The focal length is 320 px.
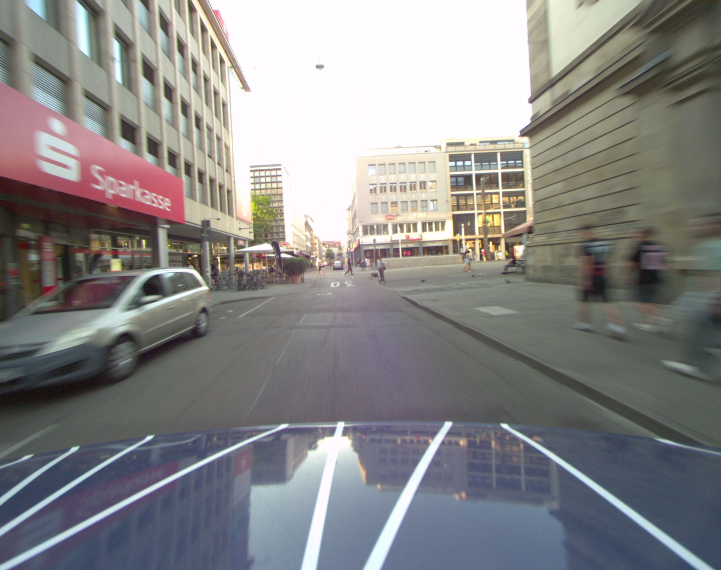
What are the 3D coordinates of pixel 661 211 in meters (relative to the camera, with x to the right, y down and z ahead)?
(6.26, -1.57, 6.96)

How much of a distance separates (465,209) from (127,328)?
54846 millimetres

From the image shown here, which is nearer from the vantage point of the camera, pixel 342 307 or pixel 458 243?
pixel 342 307

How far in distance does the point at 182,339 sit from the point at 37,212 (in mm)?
7163

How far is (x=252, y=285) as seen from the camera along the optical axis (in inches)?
698

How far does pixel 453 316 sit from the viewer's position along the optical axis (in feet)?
28.5

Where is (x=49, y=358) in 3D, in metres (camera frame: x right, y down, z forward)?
(-3.74, 0.88, 3.65)

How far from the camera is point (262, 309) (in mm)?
11758

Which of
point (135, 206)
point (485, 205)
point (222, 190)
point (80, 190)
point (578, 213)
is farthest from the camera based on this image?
point (485, 205)

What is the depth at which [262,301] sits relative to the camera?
47.2ft

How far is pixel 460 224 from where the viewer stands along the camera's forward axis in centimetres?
5394

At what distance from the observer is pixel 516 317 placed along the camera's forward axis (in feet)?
25.9

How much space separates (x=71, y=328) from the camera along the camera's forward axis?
13.6ft

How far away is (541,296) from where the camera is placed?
10.7 meters

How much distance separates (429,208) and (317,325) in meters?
48.5

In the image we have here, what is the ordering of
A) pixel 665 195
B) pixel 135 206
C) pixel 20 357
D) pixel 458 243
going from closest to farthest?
pixel 20 357
pixel 665 195
pixel 135 206
pixel 458 243

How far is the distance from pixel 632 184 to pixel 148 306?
12.3m

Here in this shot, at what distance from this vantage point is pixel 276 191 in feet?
169

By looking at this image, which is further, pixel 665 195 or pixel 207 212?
pixel 207 212

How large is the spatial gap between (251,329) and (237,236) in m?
19.1

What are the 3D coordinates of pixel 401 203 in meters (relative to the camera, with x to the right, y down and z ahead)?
(6.53, -13.67, 52.77)

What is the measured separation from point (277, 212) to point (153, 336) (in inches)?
1936

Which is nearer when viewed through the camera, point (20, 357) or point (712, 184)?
point (20, 357)
